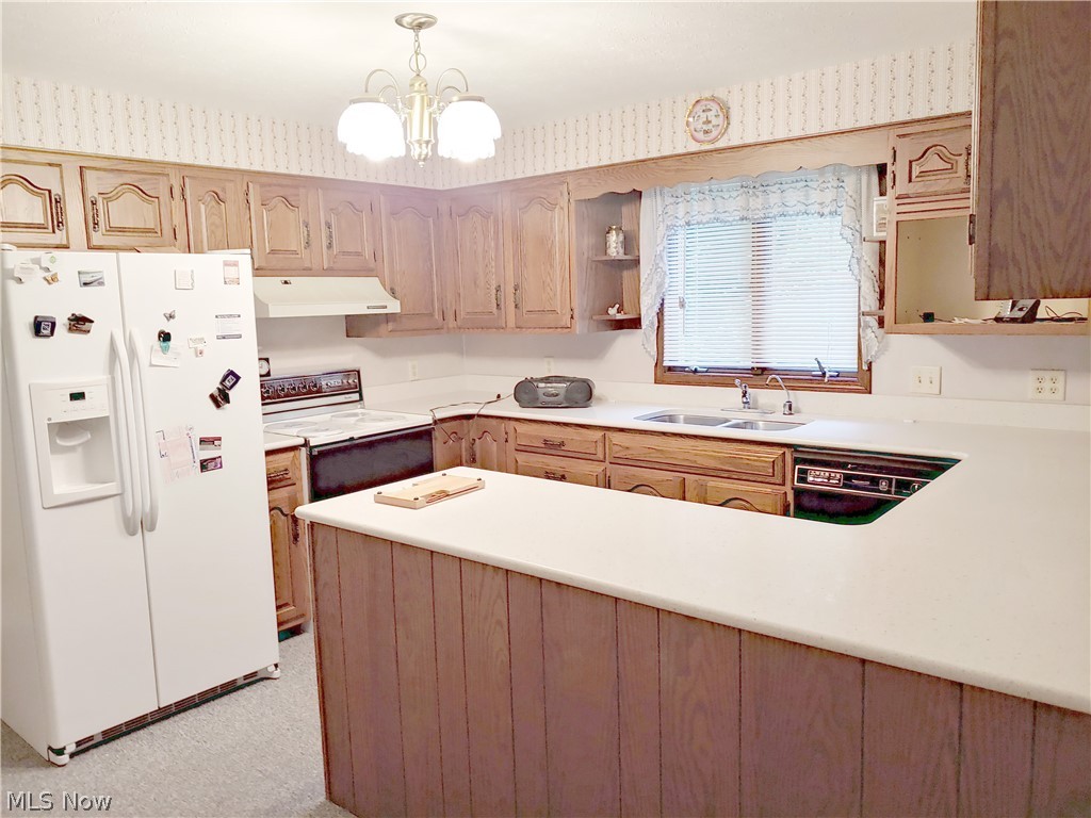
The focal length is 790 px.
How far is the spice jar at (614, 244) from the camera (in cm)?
411.9
